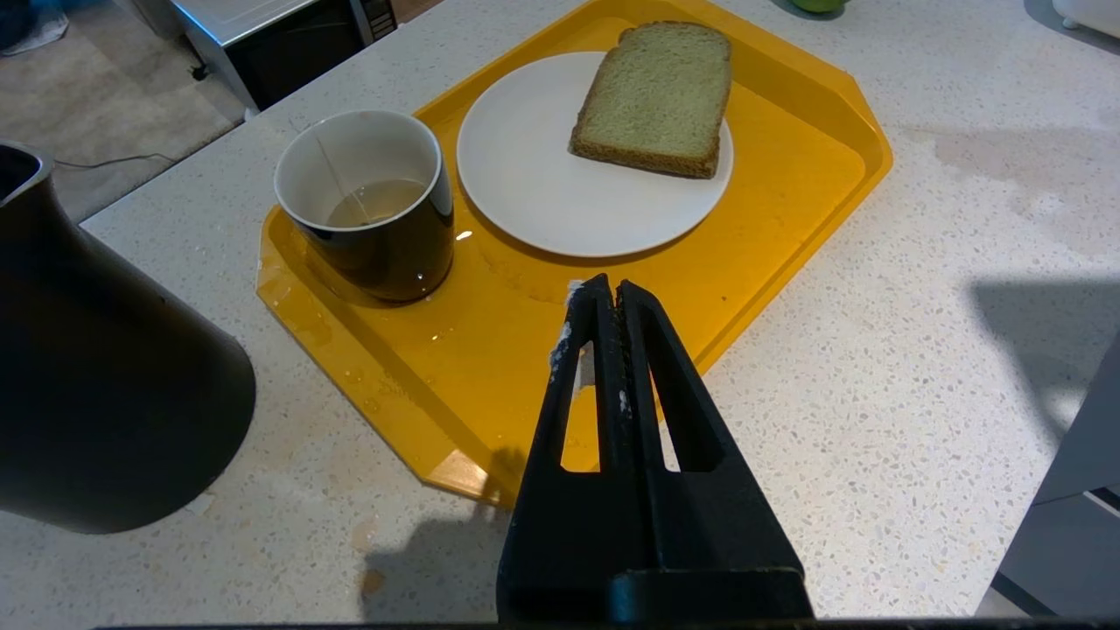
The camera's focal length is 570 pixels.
Prompt: Suppose the mug at x=363, y=147 leans over sideways onto the black kettle at x=126, y=377. Which side of the mug at x=363, y=147 should be propped, right or left, camera's view?
Response: left

Prompt: If the black kettle at x=126, y=377 were pushed sideways toward the image's middle, would it go left or right?
Response: right

Prompt: From the camera's view, which side of the bread at x=651, y=115 should I push, left or right, to slide it toward the mug at x=363, y=147?
Response: right

